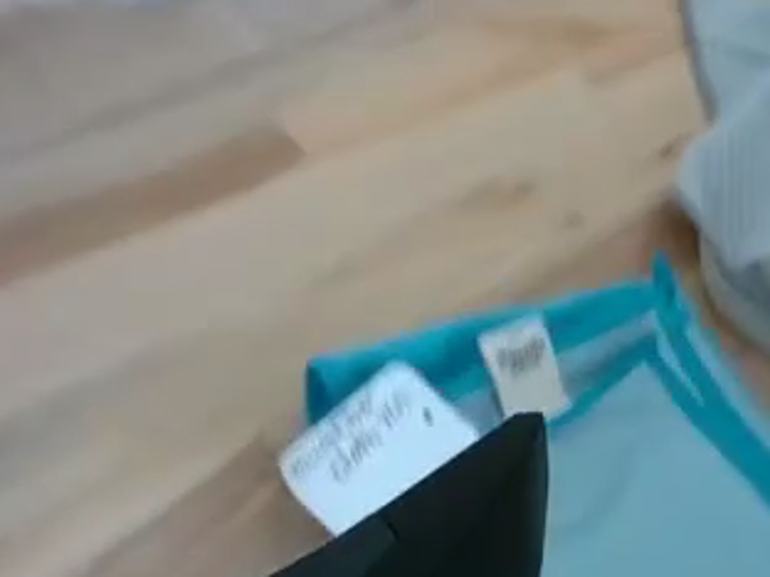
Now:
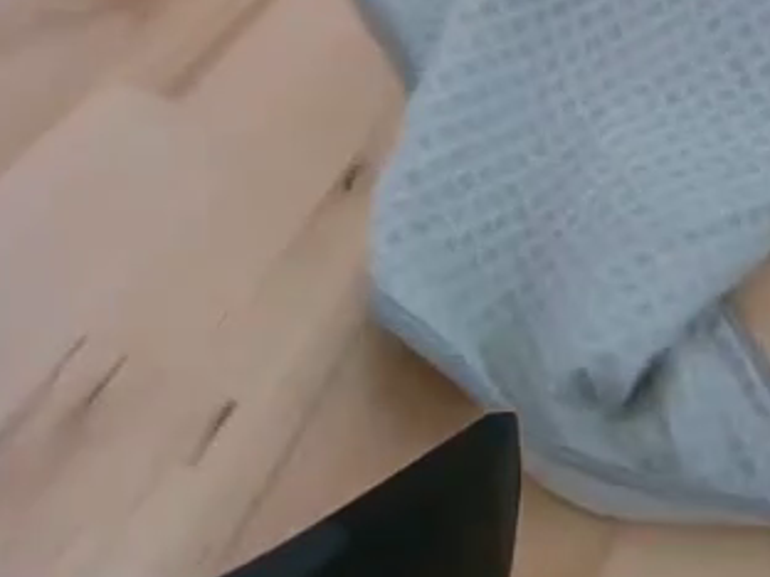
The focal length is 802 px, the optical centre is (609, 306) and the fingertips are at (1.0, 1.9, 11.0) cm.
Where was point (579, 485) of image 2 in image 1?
[747, 317]
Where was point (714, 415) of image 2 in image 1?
out of view
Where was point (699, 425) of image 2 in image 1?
out of view
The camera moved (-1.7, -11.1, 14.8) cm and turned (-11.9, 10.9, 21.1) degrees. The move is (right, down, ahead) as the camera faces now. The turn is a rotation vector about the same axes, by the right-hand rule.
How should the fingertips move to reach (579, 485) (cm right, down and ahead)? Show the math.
Same point in image 1: (747, 317)
Lens distortion: small
Corrected for the turn = (747, 317) rotated by (11.9, -10.9, -21.1) degrees = (561, 129)
Parallax in y = 129 − 485 = -356 px
Pixels from centre = 129 − 306 = -177 px
Depth = (focal length × move down − pixels from centre × move ahead) ÷ parallax = (802 × (-11.1) − (-177) × 14.8) ÷ (-356) = (-8902.2 − (-2619.6)) ÷ (-356) = -6282.6 ÷ (-356) = 17.6 cm
Right of the camera = (x − centre x) × depth ÷ focal length = (579 − 609) × 17.6 ÷ 802 = -0.7 cm
Down from the camera = (y − centre y) × depth ÷ focal length = (485 − 306) × 17.6 ÷ 802 = 3.9 cm
Offset = (right, down, depth) − fingertips = (-0.7, 3.9, 17.6) − (1.0, 1.9, 11.0) = (-1.7, 2.0, 6.6) cm
Between the fingers? no
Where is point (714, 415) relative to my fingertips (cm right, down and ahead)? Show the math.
Same point in image 1: out of view, so can't triangulate
Estimated depth ≈ 19.8 cm
Right of the camera = (x − centre x) × depth ÷ focal length = (714 − 609) × 19.8 ÷ 802 = 2.6 cm
Down from the camera = (y − centre y) × depth ÷ focal length = (415 − 306) × 19.8 ÷ 802 = 2.7 cm
Offset = (right, down, depth) − fingertips = (2.6, 2.7, 19.8) − (1.0, 1.9, 11.0) = (1.6, 0.8, 8.8) cm
Between the fingers? no
